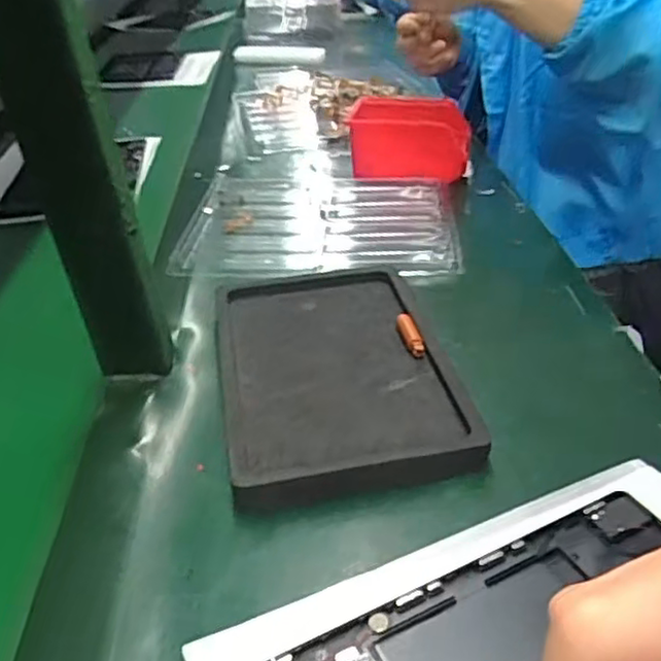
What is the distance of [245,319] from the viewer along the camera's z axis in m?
0.565

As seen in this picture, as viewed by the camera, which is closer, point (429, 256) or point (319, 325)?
point (319, 325)

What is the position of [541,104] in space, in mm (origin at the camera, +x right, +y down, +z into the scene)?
(263, -280, 878)

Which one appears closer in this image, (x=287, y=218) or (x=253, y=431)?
(x=253, y=431)

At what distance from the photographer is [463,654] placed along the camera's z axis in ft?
1.003

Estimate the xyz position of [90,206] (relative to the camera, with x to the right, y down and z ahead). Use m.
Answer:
(-0.147, -0.075, 0.448)

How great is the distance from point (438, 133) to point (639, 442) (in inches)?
18.58

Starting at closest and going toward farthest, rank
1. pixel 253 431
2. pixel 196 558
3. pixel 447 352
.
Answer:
pixel 196 558
pixel 253 431
pixel 447 352

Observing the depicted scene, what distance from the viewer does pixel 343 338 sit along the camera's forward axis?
53.9 cm

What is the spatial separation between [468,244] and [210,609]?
0.443 meters

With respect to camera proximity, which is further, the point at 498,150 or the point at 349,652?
the point at 498,150

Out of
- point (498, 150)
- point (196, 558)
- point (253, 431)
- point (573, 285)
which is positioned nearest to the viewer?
point (196, 558)

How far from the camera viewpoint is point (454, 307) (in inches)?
23.15

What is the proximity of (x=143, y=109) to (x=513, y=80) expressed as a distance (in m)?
0.679

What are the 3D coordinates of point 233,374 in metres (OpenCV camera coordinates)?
(-0.068, 0.032, 0.495)

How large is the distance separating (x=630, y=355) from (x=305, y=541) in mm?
284

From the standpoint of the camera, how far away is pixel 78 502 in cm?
40.4

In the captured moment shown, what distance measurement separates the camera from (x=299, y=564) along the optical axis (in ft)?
1.191

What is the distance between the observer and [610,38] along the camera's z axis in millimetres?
635

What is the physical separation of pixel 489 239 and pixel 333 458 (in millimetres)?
352

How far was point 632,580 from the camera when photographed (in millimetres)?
245

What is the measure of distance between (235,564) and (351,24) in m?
1.659

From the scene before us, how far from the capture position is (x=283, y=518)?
0.393 m
